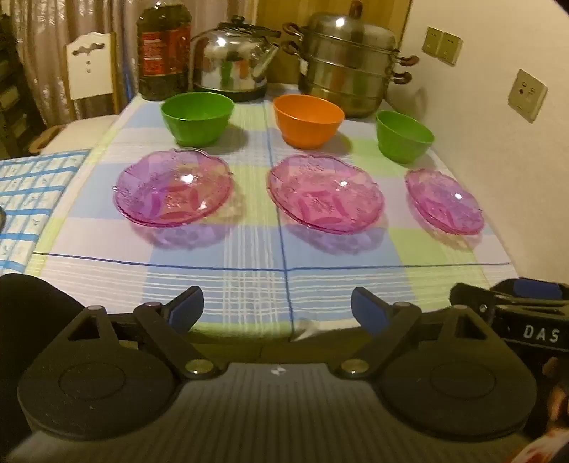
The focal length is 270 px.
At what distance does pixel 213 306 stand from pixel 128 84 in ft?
6.050

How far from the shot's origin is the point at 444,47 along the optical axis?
51.9 cm

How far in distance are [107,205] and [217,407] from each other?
42.5 cm

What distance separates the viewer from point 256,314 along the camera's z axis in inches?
11.40

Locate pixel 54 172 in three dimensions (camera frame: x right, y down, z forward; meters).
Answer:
(-0.939, -0.223, 0.804)

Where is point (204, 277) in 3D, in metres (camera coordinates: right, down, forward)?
(-0.090, 0.063, 0.313)

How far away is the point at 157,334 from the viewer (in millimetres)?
71

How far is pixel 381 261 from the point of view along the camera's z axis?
0.361 meters

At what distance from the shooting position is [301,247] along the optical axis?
365 millimetres

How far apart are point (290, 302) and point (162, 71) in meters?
0.673

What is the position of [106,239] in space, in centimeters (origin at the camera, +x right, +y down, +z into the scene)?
(-24.7, 1.9, 32.5)

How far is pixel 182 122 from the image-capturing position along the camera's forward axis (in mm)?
436

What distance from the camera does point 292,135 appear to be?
0.511 m

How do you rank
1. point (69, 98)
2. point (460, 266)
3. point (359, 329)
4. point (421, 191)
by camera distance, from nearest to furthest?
1. point (359, 329)
2. point (460, 266)
3. point (421, 191)
4. point (69, 98)

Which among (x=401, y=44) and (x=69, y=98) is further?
(x=69, y=98)

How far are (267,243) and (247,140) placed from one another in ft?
0.933

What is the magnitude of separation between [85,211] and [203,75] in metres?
0.494

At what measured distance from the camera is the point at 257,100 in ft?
2.314

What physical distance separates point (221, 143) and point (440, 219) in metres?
0.465

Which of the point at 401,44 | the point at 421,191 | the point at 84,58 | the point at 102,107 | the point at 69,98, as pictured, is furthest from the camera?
the point at 102,107

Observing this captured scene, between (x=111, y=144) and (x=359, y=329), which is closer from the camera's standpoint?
(x=359, y=329)

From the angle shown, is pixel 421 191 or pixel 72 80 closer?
pixel 421 191

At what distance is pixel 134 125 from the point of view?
550mm
